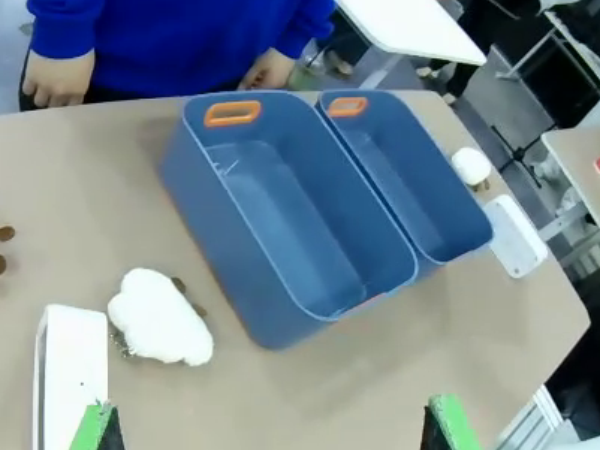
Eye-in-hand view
depth to the surface at (256,18)	717 mm
the surface at (256,18) → the surface at (130,196) length	324 mm
the surface at (130,196) depth (from camera)	559 mm
the surface at (285,178) camera depth	697 mm
camera-nearest of the surface at (504,438) and the surface at (493,435)	the surface at (493,435)
nearer the camera, the surface at (90,268) or the surface at (458,78)	the surface at (90,268)
